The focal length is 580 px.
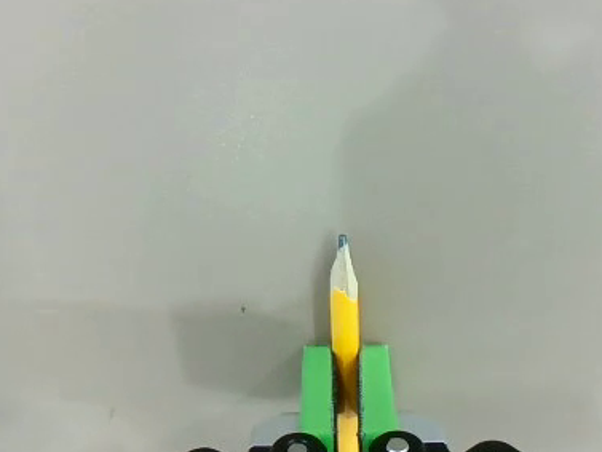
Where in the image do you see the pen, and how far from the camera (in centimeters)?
(342, 350), 15.3 centimeters

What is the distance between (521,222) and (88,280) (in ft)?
0.391

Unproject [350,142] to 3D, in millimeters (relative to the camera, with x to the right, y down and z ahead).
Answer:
(12, -20, 138)

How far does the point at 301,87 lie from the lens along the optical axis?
134mm

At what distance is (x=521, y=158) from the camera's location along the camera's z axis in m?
0.136

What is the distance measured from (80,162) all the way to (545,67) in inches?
4.70

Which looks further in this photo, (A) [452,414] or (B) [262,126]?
(A) [452,414]

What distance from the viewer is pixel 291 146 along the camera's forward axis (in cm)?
13.9

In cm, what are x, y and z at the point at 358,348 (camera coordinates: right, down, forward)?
(1.5, 3.3, 15.3)

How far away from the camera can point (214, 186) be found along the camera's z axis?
144mm

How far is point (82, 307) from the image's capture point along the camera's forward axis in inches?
6.32

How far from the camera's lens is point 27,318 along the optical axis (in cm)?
16.4

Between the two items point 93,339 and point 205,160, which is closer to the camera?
point 205,160

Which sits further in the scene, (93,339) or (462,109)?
(93,339)

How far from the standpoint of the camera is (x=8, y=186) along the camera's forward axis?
148 mm

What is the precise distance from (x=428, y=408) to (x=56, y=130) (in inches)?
5.19

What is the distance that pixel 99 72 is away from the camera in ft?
0.444

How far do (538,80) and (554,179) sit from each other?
2.6 centimetres
